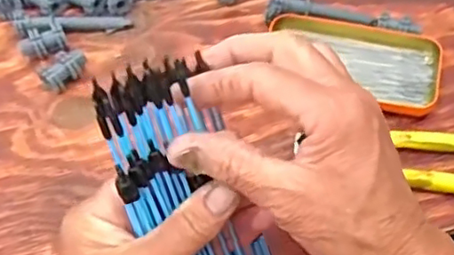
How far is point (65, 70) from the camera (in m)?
0.465
